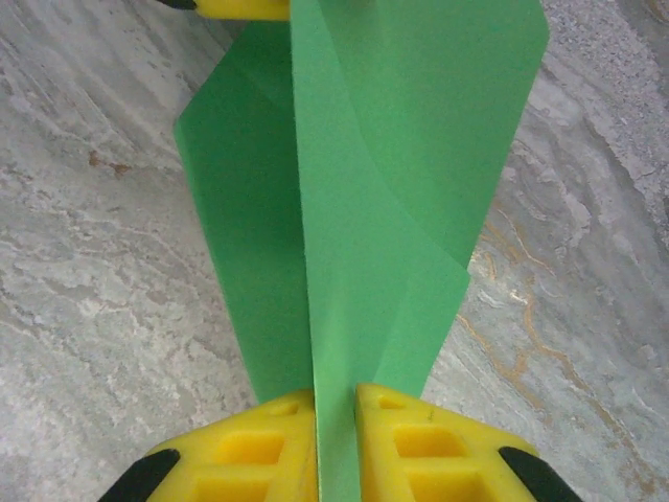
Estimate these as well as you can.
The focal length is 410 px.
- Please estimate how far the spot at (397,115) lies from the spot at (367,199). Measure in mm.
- 34 mm
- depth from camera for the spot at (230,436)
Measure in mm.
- 71 mm
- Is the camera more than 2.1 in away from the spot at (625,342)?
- Yes
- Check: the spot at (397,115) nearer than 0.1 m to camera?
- No
